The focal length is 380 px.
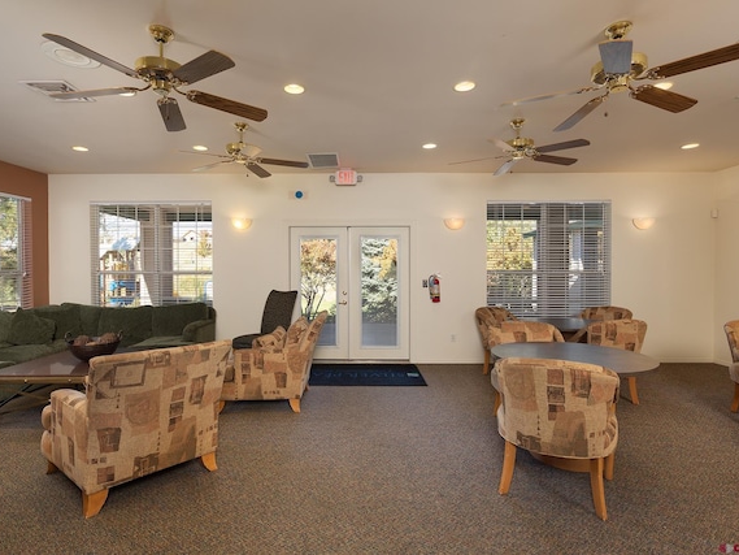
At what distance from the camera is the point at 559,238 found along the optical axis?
5.82 metres

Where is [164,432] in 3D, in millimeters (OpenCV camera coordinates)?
(-1252, 942, 2269)

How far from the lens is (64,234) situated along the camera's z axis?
5547mm

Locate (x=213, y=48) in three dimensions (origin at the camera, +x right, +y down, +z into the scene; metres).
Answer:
(-1.01, -1.48, 2.43)

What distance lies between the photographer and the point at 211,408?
8.23ft

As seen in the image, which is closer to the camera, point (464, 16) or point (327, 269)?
point (464, 16)

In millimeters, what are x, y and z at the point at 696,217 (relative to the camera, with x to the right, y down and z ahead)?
(4780, -873, 5720)

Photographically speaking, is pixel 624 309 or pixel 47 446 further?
pixel 624 309

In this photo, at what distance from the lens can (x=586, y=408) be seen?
2077 mm

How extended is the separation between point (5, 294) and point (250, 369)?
4129 millimetres

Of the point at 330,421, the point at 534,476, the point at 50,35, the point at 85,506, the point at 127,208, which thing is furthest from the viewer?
the point at 127,208

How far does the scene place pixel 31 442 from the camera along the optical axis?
2.98m

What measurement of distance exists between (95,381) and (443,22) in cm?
278

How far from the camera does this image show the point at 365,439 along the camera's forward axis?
3.14 m

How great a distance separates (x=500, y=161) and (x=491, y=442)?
11.6 feet

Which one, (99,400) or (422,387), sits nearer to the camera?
(99,400)

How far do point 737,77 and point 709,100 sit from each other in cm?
44

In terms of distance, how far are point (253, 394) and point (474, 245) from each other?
3754mm

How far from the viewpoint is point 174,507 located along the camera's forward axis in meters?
2.21

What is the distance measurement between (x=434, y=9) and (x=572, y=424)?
2.40 m

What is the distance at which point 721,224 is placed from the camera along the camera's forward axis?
559 cm

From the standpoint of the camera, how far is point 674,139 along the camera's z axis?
4.30 meters

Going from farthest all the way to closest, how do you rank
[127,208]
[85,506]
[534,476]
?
[127,208], [534,476], [85,506]
